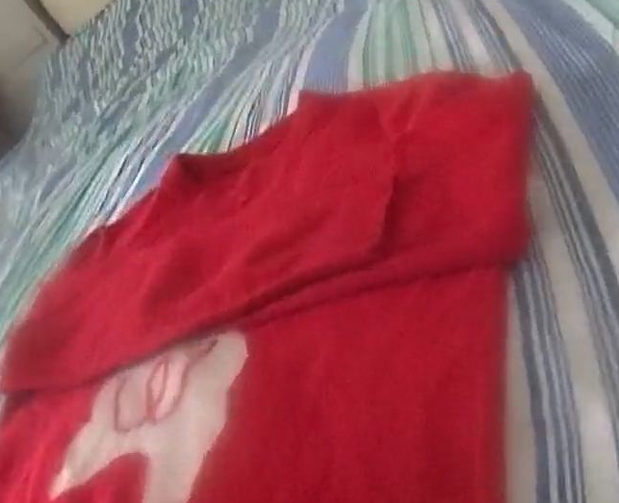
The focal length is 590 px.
Verify: the spot at pixel (117, 88) has smaller depth from the camera than the spot at pixel (58, 389). Return a boolean. Answer: False
Depth reading at the spot at pixel (395, 281)? [inches] Answer: Around 10.7 inches.
In this picture, how far from the camera is the spot at pixel (91, 5)? [inches] Answer: Around 68.8 inches.
Guess how far the spot at pixel (2, 143) is from the lens. [inches] Answer: Around 87.6 inches.
